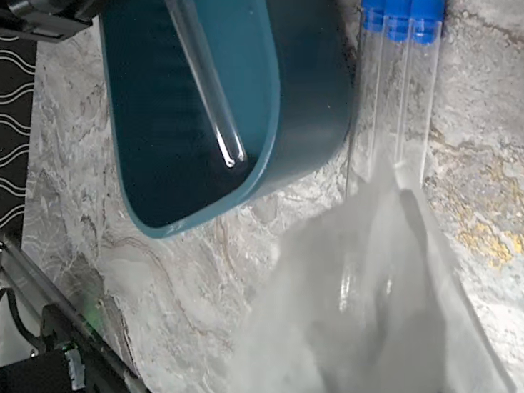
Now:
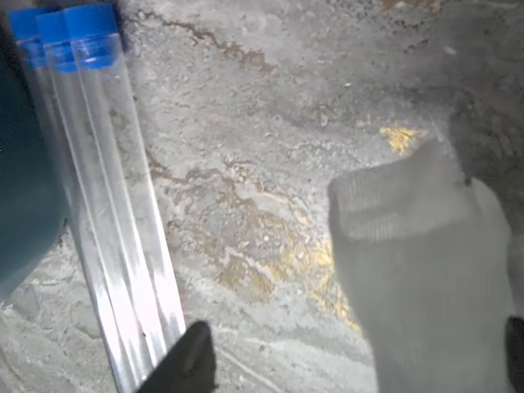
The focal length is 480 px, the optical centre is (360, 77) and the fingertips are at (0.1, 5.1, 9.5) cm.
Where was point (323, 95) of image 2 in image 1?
out of view
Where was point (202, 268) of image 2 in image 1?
[445, 223]
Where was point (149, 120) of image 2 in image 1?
[440, 94]
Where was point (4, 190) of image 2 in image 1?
[301, 118]
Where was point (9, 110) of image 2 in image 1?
[330, 58]
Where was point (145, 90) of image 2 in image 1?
[446, 70]
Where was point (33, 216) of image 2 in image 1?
[312, 144]
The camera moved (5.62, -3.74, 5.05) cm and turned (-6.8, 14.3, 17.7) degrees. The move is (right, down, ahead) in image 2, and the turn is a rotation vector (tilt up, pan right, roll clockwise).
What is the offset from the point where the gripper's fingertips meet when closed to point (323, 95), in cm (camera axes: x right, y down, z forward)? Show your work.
In image 1: out of view, so can't triangulate
Depth ≈ 14.2 cm
Right of the camera = (x − centre x) × depth ÷ focal length = (323 − 360) × 14.2 ÷ 480 = -1.1 cm
Down from the camera = (y − centre y) × depth ÷ focal length = (95 − 77) × 14.2 ÷ 480 = 0.5 cm
From the fingertips = (right, down, depth) − fingertips = (-1.1, 0.5, 14.2) − (0.1, 5.1, 9.5) = (-1.2, -4.6, 4.7) cm
If I closed now, would that point be between the fingertips? no
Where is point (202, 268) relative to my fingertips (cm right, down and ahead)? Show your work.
In image 1: (445, 223)
Lens distortion: small
Without the rotation = (445, 223) rotated by (6.8, -14.3, -17.7) degrees = (355, 148)
Shift in x = 355 − 202 = 153 px
Pixels from centre = 355 − 360 = -5 px
Depth = (focal length × move right − pixels from centre × move ahead) ÷ shift = (480 × 5.62 − (-5) × 5.05) ÷ 153 = (2697.6 − (-25.25)) ÷ 153 = 2722.85 ÷ 153 = 17.8 cm
Right of the camera ≈ -5.9 cm
Down from the camera ≈ 6.6 cm
From the fingertips = (right, down, depth) − fingertips = (-5.9, 6.6, 17.8) − (0.1, 5.1, 9.5) = (-6.0, 1.5, 8.3) cm
If I closed now, would that point be between the fingertips? no
